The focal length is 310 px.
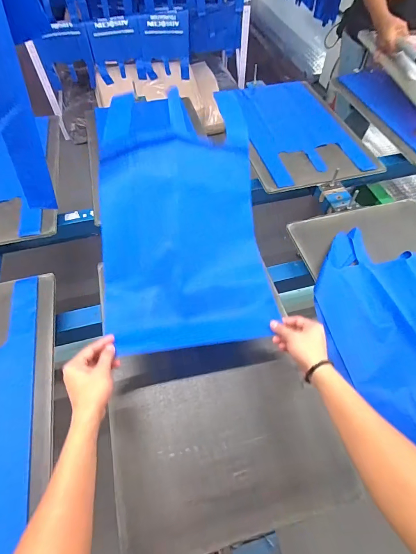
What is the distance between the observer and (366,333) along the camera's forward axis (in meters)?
0.64

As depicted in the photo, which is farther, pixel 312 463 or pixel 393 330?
pixel 393 330

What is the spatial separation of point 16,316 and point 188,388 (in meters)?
0.42

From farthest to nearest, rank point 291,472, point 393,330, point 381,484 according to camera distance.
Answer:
point 393,330 > point 291,472 > point 381,484

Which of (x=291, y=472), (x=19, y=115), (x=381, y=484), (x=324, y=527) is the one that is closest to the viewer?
(x=381, y=484)

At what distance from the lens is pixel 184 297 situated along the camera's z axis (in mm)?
608

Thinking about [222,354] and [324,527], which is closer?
[222,354]

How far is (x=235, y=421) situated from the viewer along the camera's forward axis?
22.54 inches

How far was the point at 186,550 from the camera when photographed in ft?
1.55

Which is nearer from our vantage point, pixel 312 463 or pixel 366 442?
pixel 366 442

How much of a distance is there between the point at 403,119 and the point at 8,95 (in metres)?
1.30

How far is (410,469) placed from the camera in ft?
1.19

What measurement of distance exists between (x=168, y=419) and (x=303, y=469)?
0.25 meters

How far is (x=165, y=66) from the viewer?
220.7cm

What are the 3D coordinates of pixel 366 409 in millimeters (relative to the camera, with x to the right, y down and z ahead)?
(221, 184, 430)

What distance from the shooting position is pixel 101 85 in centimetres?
220.5

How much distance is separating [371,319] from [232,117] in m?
0.53

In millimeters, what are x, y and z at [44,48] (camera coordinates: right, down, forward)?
(-1059, -1482, 2002)

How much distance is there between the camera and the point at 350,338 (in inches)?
25.44

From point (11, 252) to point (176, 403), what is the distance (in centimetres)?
63.7

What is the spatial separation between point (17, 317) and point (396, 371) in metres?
0.80

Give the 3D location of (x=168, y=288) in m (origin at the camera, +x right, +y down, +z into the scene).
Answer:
(-0.078, 0.022, 0.612)

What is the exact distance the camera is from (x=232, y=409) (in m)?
0.58
